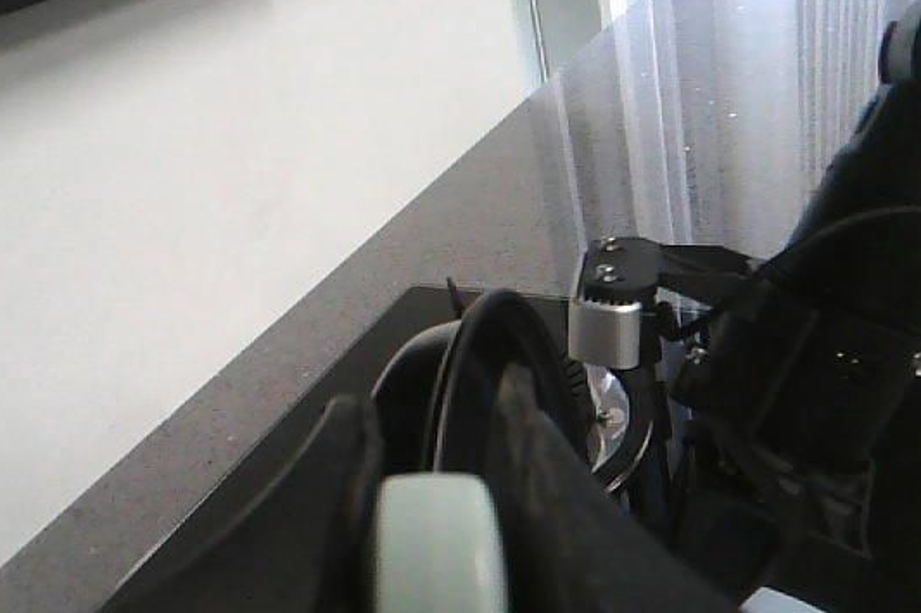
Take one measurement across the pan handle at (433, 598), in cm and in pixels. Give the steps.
True span ≈ 1.4 cm
Opposite edges: (372, 598), (508, 598)
Apparent span = 508 - 372 = 136 px
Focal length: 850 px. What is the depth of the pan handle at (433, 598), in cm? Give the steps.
Depth = focal length × true span / apparent span = 850 × 1.4 / 136 = 8.8 cm
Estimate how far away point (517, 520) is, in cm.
9.9
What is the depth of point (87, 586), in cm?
51.5
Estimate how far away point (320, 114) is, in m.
0.758
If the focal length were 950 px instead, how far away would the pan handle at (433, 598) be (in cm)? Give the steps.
Depth = focal length × true span / apparent span = 950 × 1.4 / 136 = 9.8 cm
